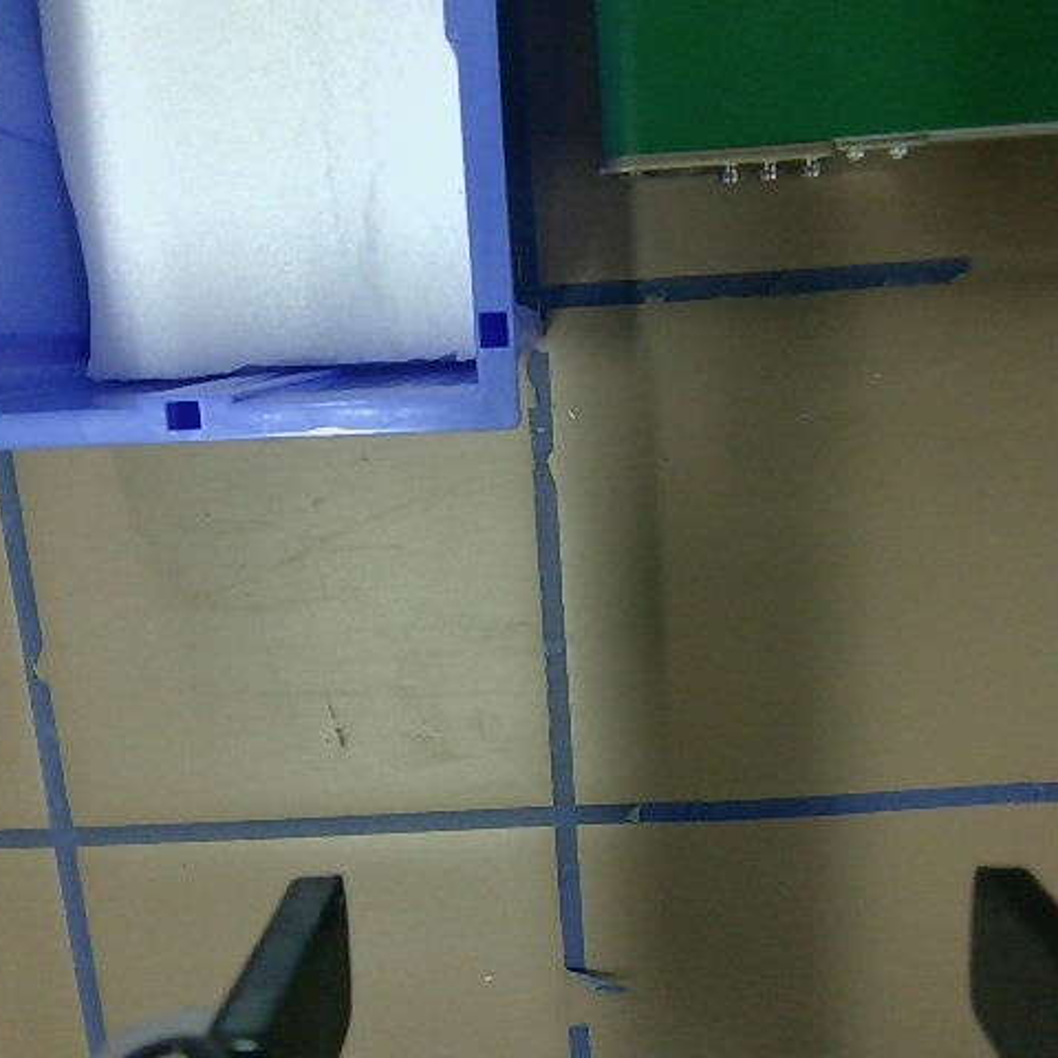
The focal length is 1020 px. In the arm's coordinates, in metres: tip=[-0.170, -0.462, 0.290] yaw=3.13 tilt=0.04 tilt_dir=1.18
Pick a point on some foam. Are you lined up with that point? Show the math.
Foam: pixel (265, 148)
Where the gripper would land: (615, 558)
Error right in the picture ≈ -0.133 m
Error up in the picture ≈ 0.171 m
Picture right, in the arm's axes = (cos(yaw), sin(yaw)) = (cos(3.13), sin(3.13)) = (-1.000, 0.012)
Picture up, in the arm's axes = (-sin(yaw), cos(yaw)) = (-0.012, -1.000)
Move = error right × picture right + error up × picture up = -0.133 × (-1.000, 0.012) + 0.171 × (-0.012, -1.000) = (0.131, -0.173) m
New position = tip + move = (-0.170, -0.462) + (0.131, -0.173) = (-0.039, -0.635) m
Distance to move = √(0.131² + (-0.173)²) = 0.217 m
Lined up (within 0.02 m)? 0.217 ≥ 0.02, so no
